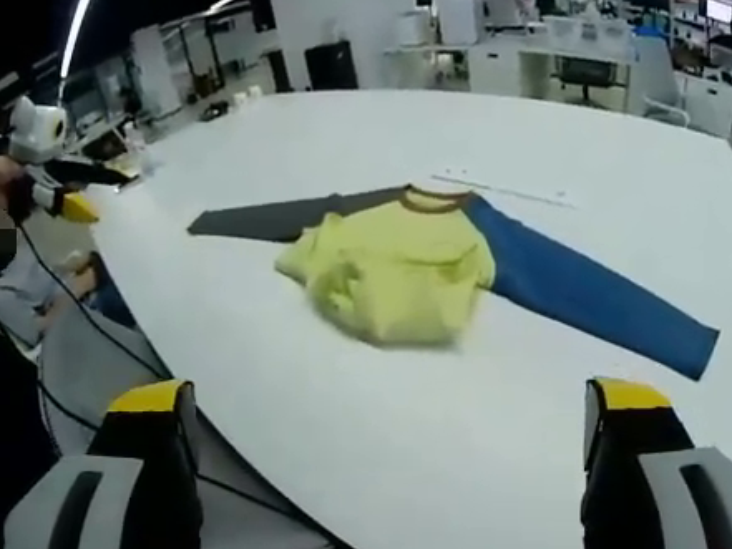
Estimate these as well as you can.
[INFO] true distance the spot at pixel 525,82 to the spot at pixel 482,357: 247.1 centimetres
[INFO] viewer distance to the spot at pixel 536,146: 69.4 centimetres
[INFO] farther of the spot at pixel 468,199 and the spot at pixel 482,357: the spot at pixel 468,199
